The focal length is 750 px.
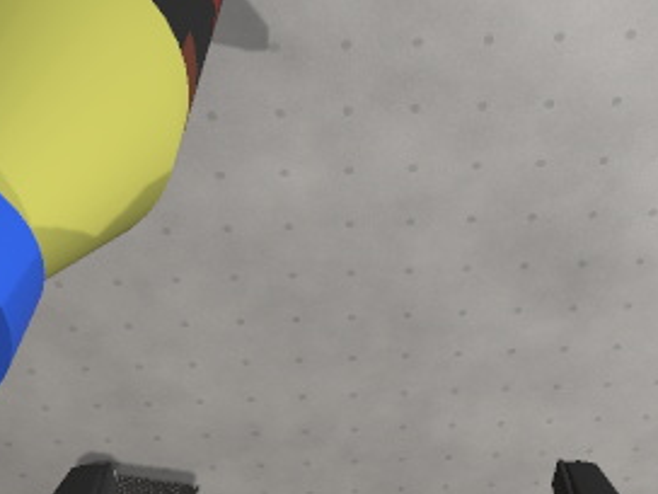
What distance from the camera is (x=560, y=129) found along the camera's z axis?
0.827ft

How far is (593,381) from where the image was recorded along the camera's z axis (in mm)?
321

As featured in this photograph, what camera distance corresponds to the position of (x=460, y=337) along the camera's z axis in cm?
30.5

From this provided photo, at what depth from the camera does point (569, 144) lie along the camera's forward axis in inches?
10.05

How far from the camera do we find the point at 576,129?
252 millimetres

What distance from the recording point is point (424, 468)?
0.353 meters

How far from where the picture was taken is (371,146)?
0.254 meters

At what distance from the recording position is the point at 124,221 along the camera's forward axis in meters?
0.122
